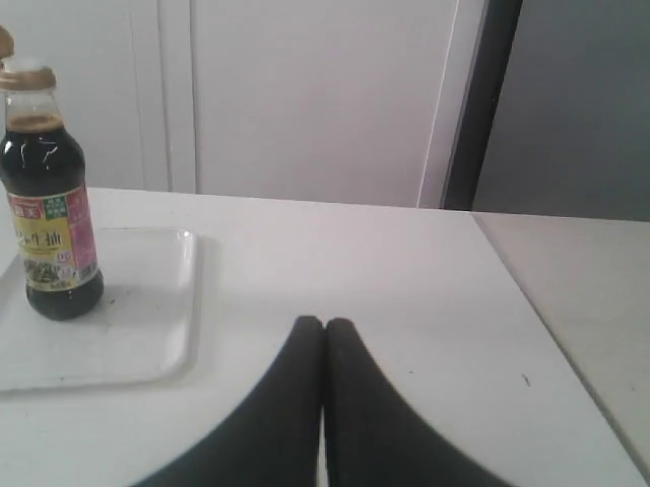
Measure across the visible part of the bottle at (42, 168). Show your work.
Physical size ≈ 23.5 cm
Opposite edges: (26, 63), (65, 318)
Apparent size = sqrt((65 - 26)^2 + (318 - 63)^2) = 258 px
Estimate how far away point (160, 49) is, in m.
1.060
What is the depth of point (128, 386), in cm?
42.4
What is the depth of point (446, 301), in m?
0.569
